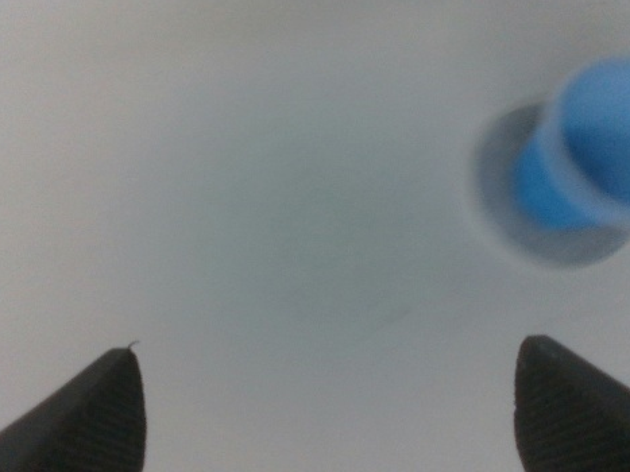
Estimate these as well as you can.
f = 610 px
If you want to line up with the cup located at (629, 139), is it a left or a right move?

right

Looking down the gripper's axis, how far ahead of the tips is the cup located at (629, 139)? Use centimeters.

17 centimeters

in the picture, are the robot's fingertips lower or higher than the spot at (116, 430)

higher

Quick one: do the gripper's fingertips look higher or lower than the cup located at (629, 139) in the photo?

lower

